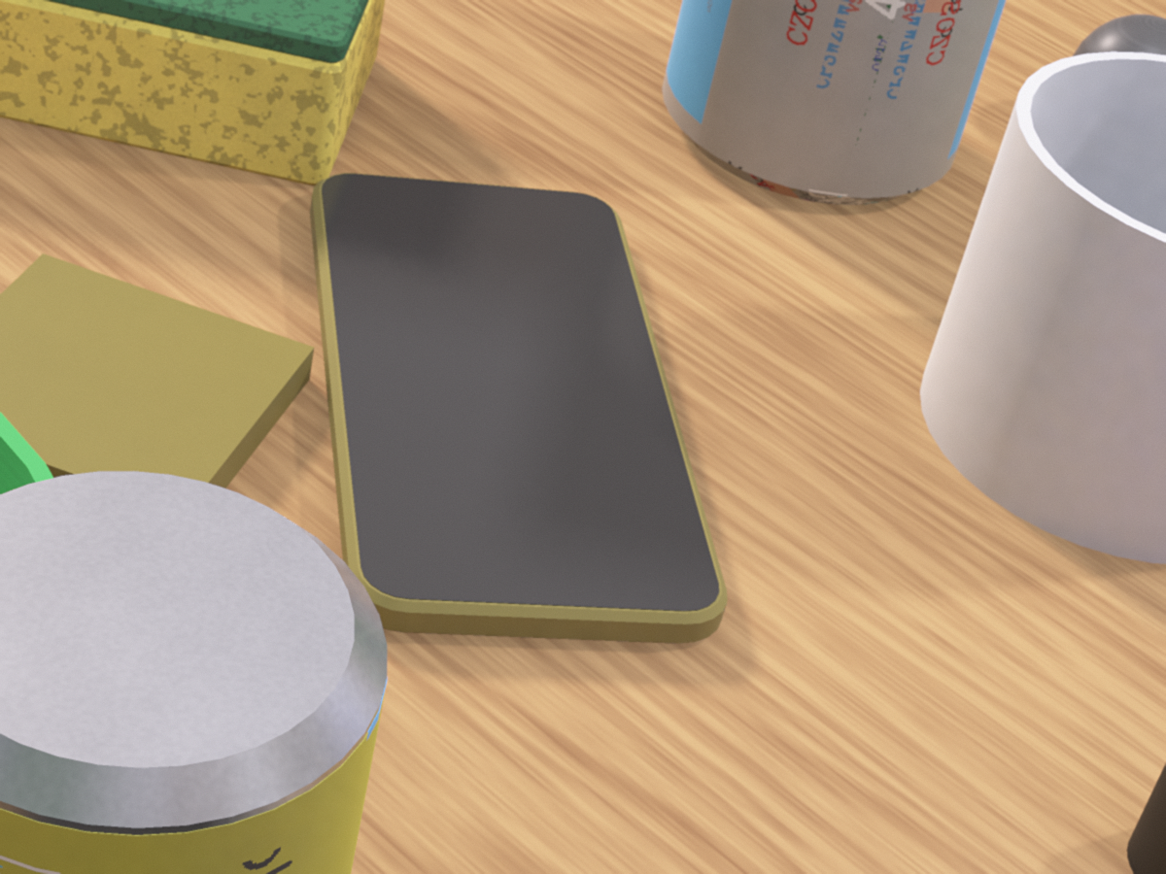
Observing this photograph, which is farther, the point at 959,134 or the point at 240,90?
the point at 959,134

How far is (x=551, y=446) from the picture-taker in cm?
48.6

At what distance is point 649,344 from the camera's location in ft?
1.72

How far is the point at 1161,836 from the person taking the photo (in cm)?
42.1

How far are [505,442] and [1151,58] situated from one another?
0.17m

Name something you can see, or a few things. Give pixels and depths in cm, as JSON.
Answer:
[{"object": "tile", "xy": [137, 377], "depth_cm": 47.8}]

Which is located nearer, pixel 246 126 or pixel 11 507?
pixel 11 507

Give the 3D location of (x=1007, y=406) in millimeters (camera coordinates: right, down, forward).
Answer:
(91, -7, 503)

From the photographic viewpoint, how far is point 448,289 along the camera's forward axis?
52.5cm

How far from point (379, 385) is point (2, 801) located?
27.4cm

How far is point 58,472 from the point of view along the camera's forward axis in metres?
0.45

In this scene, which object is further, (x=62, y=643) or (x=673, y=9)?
(x=673, y=9)

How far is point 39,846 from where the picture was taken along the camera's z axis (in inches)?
8.80

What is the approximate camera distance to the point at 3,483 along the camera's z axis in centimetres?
37.3

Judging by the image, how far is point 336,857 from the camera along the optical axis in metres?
0.25

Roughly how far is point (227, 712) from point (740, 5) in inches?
14.95

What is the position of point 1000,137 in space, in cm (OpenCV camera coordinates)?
(11.6, -8.4, 65.2)

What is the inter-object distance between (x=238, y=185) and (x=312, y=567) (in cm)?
32.2
